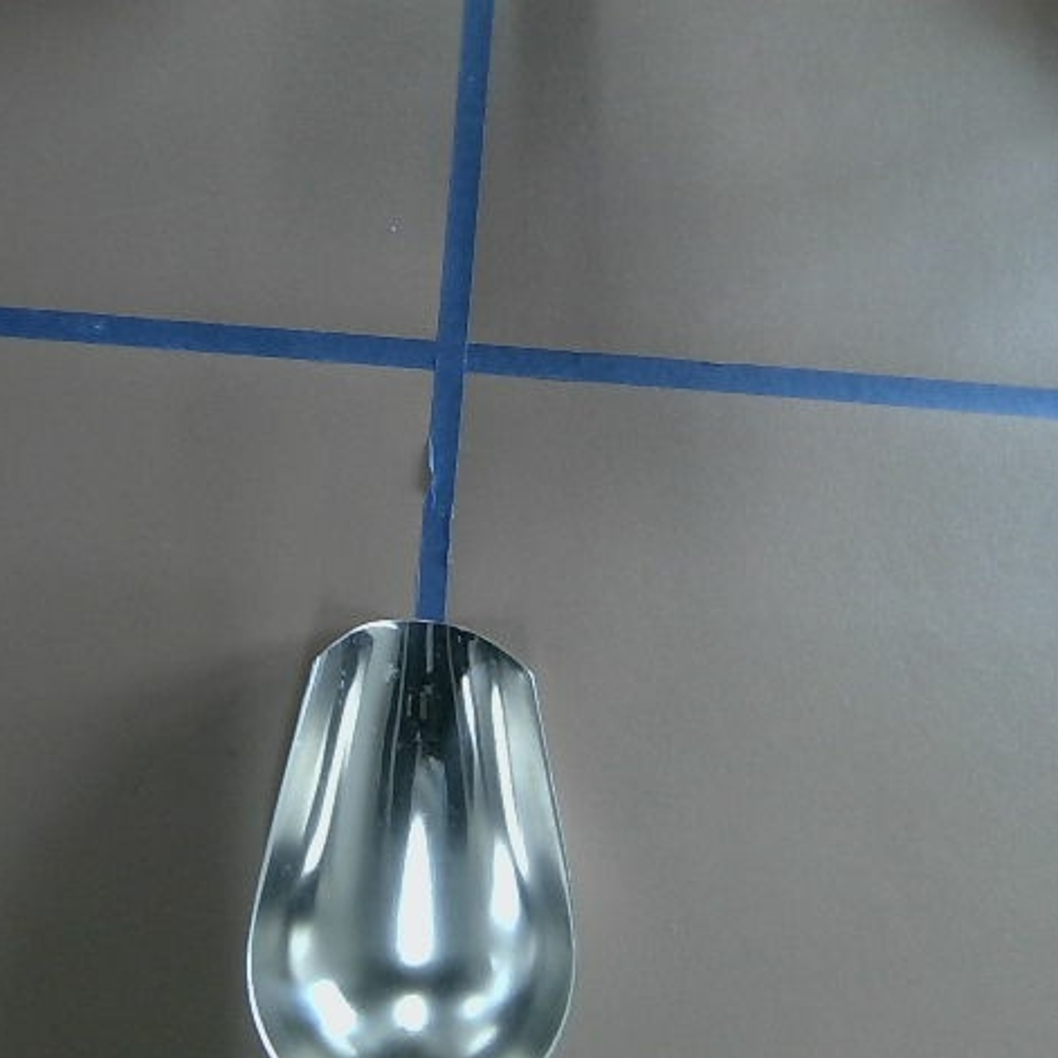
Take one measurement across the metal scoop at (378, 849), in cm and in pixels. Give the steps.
True span ≈ 9.0 cm
Opposite edges: (268, 849), (560, 849)
Span in the image = 560 - 268 = 292 px
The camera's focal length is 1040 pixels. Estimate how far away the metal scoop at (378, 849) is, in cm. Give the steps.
Depth = focal length · true span / span in the image = 1040 · 9.0 / 292 = 32.1 cm
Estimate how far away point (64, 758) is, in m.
0.343
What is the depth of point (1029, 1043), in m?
0.347
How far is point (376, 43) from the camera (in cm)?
34.9
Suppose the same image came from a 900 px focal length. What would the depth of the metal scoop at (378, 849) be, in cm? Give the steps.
Depth = focal length · true span / span in the image = 900 · 9.0 / 292 = 27.7 cm
